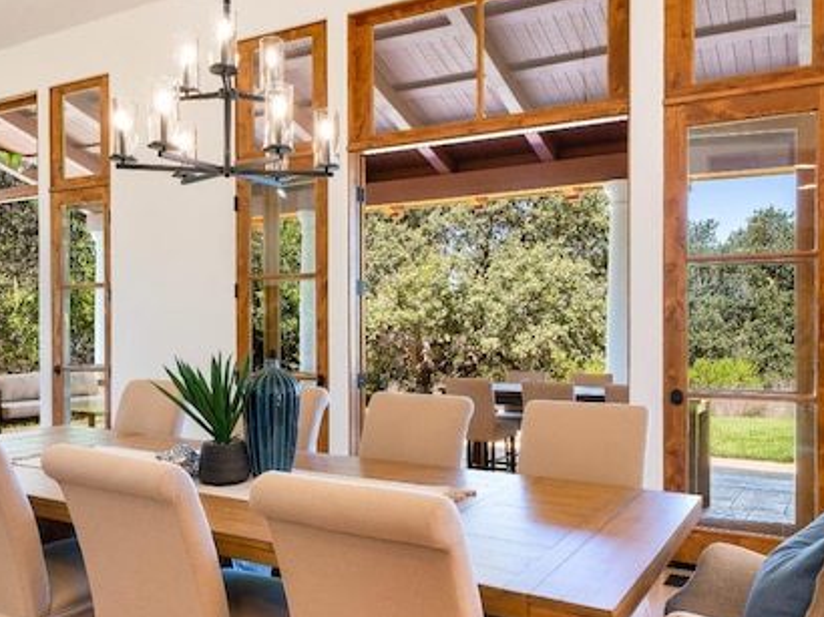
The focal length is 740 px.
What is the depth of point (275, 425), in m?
2.402
